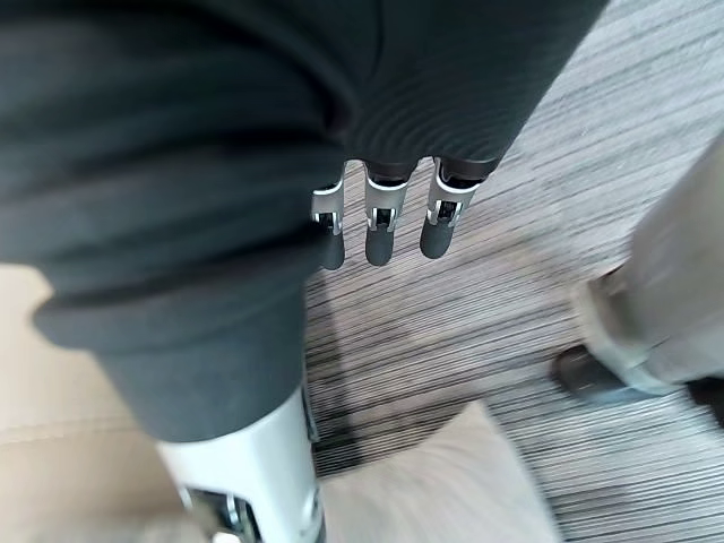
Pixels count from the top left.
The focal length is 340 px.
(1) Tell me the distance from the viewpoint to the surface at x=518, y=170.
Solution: about 18.5 in
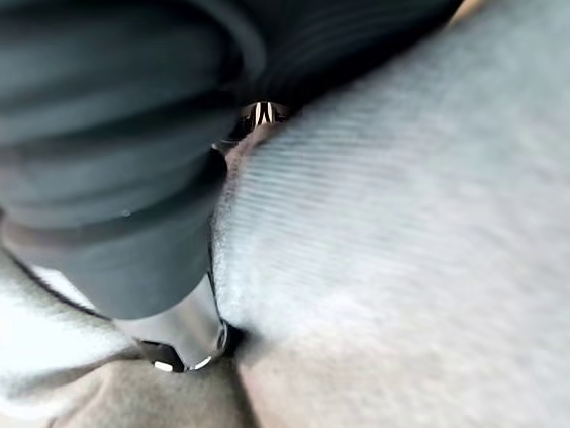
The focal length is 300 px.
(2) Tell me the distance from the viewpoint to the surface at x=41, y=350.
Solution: about 3.0 in
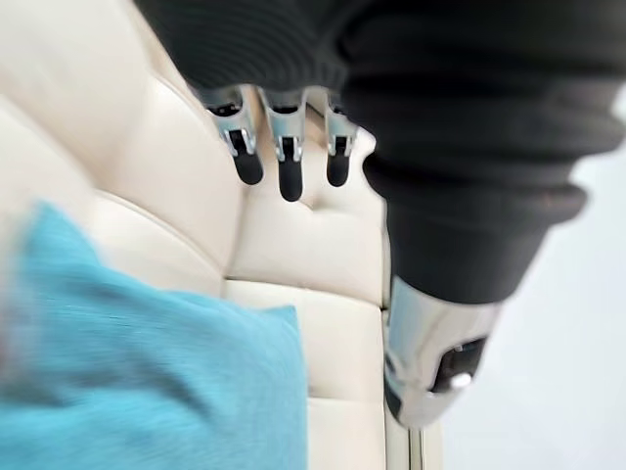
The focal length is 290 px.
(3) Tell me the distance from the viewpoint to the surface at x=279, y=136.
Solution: about 6.2 in
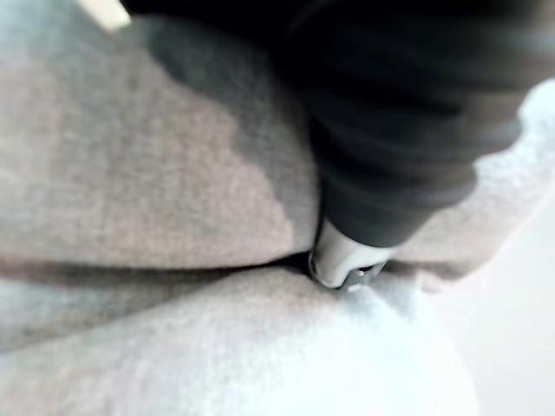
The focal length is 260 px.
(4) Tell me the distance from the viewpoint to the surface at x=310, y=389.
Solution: about 3.2 in
